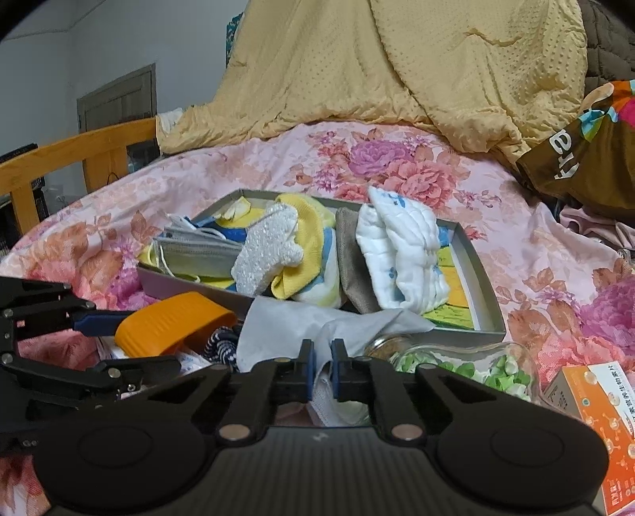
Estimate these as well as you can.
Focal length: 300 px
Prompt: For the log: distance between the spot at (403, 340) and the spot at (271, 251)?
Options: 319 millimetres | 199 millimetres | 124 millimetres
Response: 124 millimetres

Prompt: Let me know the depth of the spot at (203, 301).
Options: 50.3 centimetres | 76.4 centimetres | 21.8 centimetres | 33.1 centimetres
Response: 21.8 centimetres

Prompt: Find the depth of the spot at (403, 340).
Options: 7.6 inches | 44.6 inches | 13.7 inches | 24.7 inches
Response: 7.6 inches

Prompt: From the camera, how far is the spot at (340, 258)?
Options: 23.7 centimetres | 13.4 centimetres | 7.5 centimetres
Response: 23.7 centimetres

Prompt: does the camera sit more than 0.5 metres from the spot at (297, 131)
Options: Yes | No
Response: Yes

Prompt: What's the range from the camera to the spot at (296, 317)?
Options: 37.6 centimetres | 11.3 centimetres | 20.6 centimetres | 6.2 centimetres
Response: 20.6 centimetres

